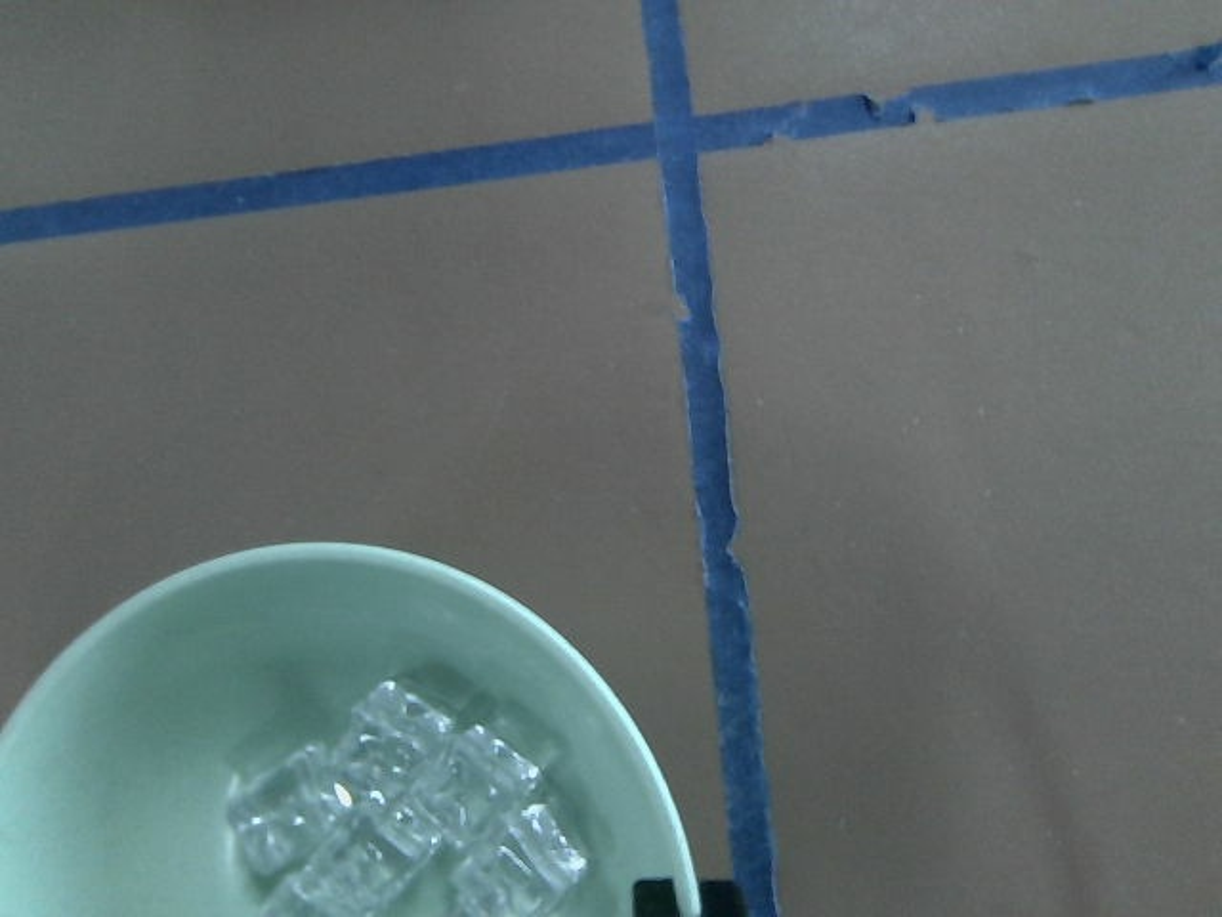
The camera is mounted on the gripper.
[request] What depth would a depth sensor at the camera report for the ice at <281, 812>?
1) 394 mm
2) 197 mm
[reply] 2
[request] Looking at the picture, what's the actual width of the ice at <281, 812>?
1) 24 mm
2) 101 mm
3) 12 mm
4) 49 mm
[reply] 1
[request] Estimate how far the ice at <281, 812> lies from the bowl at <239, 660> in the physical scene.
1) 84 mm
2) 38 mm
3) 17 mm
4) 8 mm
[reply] 2
